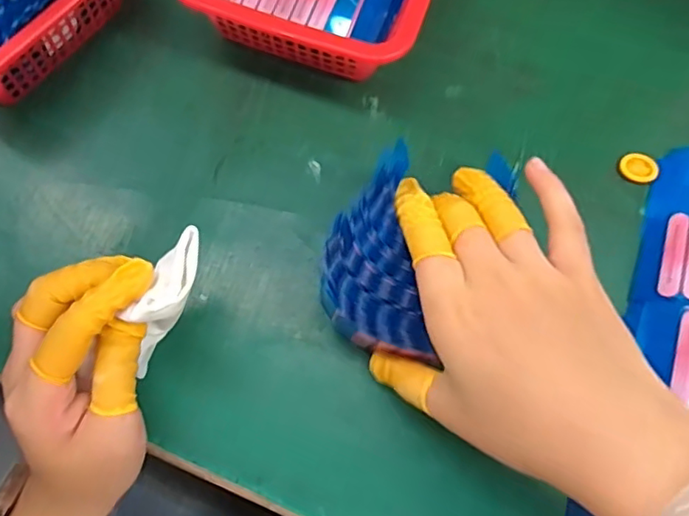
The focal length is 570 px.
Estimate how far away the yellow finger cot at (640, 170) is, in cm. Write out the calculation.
Opposite edges: (616, 168), (659, 168)
Actual span ≈ 2.7 cm
Span in pixels = 659 - 616 = 43 px
Depth = focal length * actual span / span in pixels = 570 * 2.7 / 43 = 35.8 cm
